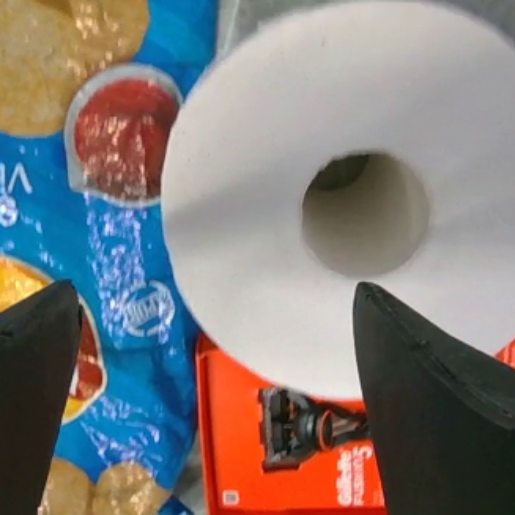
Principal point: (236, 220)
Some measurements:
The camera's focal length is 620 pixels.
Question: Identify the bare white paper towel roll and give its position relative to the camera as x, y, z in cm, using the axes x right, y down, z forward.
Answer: (5.7, -0.1, 16.2)

